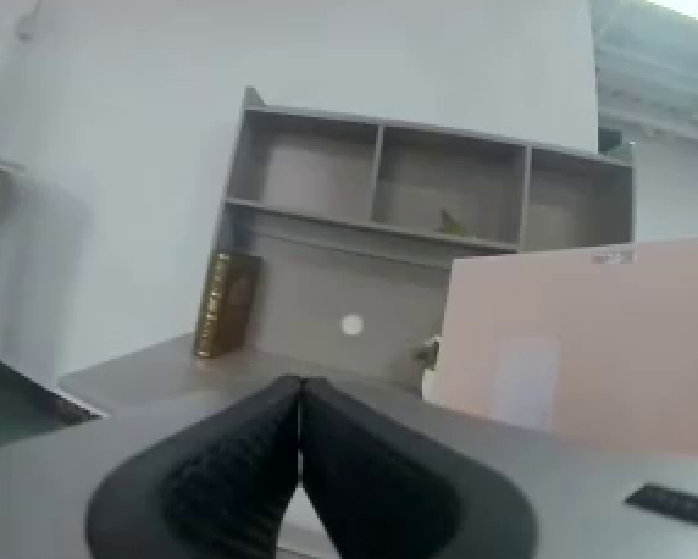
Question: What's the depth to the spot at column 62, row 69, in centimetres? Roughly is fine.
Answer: 89 centimetres

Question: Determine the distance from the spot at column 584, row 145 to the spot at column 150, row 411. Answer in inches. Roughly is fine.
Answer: 41 inches

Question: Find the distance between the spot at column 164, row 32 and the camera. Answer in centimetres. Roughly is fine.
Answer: 87 centimetres

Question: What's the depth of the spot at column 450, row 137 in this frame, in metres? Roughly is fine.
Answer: 0.73 metres

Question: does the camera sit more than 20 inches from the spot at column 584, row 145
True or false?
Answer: true

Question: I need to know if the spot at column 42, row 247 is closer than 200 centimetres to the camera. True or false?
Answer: true

